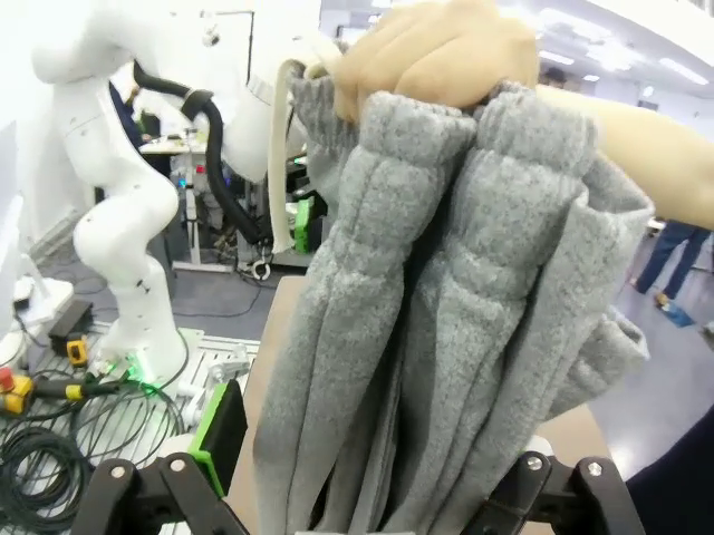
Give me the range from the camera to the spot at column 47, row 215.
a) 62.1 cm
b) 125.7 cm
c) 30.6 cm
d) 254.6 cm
d
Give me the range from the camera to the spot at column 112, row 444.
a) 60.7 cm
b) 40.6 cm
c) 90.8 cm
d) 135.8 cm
a
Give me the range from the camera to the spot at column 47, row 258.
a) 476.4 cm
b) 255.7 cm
b
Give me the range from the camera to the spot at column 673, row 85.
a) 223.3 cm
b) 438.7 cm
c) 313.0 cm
b
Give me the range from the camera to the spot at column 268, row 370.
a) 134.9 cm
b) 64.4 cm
b
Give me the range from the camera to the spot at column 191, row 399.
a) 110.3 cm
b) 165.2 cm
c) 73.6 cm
c
